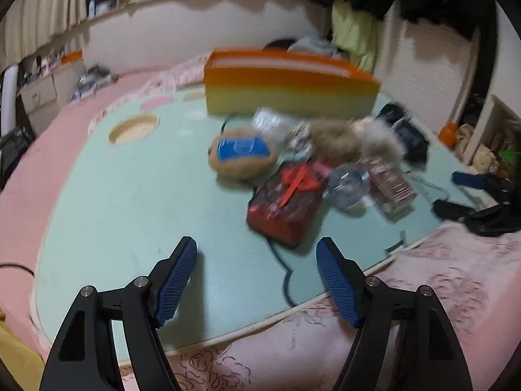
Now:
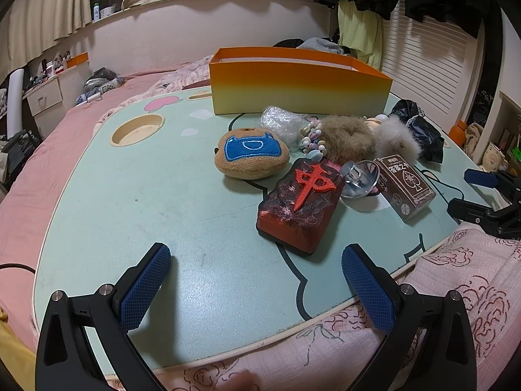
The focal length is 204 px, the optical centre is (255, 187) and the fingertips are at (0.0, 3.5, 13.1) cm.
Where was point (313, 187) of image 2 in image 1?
[298, 187]
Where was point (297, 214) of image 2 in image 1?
[282, 211]
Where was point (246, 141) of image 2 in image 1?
[237, 144]
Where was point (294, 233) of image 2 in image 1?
[280, 228]
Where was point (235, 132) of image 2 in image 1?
[227, 135]
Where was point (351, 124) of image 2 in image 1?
[337, 128]
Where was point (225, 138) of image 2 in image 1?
[218, 140]
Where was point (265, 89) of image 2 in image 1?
[257, 92]
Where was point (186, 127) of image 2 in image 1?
[181, 128]
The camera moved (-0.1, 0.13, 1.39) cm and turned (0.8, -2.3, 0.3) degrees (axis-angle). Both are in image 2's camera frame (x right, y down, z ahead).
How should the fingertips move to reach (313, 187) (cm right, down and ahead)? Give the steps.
In image 1: (298, 187)
Lens distortion: small
Without the rotation = (298, 187) rotated by (-0.8, 2.3, -0.3) degrees = (307, 190)
Parallax in x = 307 - 313 = -6 px, too small to triangulate
Depth by eye: about 12.5 cm
Right of the camera = (x - centre x) * depth / focal length = (313 - 255) * 12.5 / 204 = 3.6 cm
Down from the camera = (y - centre y) * depth / focal length = (187 - 187) * 12.5 / 204 = 0.0 cm
Offset = (right, down, depth) - fingertips = (3.6, 0.0, 12.5) - (0.0, 3.5, 13.1) = (3.6, -3.5, -0.6) cm
If I closed now, would that point be between the fingertips? no
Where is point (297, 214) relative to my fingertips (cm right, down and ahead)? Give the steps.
In image 1: (282, 211)
Lens distortion: small
Without the rotation = (282, 211) rotated by (-0.8, 2.3, -0.3) degrees = (291, 214)
Parallax in x = 291 - 297 = -6 px, too small to triangulate
Depth by eye: about 11.4 cm
Right of the camera = (x - centre x) * depth / focal length = (297 - 255) * 11.4 / 204 = 2.3 cm
Down from the camera = (y - centre y) * depth / focal length = (214 - 187) * 11.4 / 204 = 1.5 cm
Offset = (right, down, depth) - fingertips = (2.3, 1.5, 11.4) - (0.0, 3.5, 13.1) = (2.3, -2.0, -1.7) cm
If I closed now, would that point be between the fingertips? no
